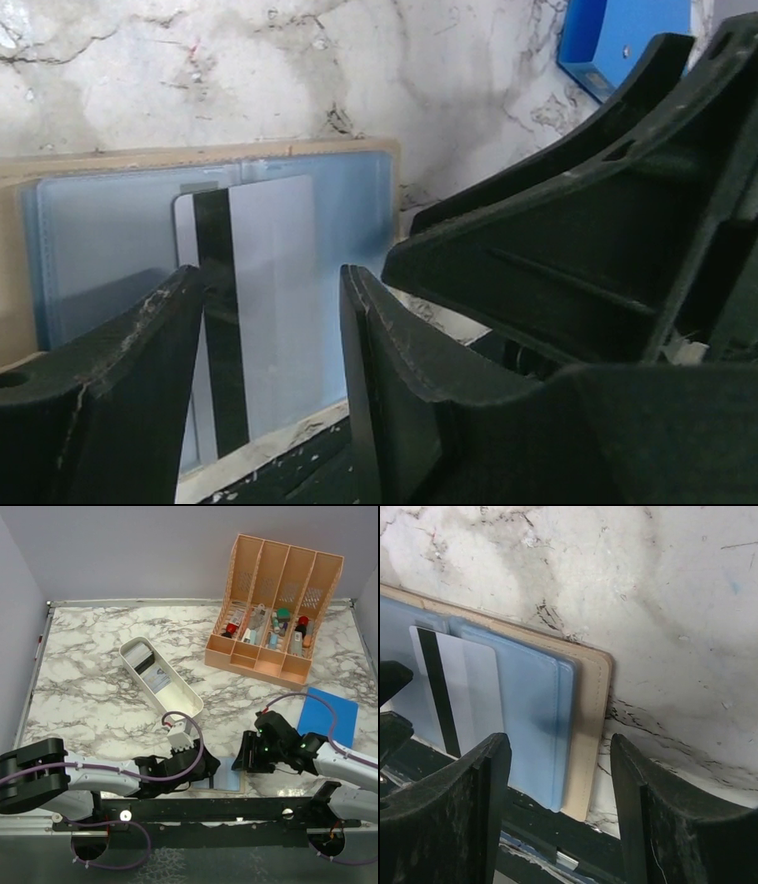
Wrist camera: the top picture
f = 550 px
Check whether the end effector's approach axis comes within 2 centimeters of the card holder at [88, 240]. nope
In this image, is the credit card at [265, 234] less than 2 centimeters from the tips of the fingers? nope
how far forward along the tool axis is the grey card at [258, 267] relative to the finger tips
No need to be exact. roughly 0.02 meters
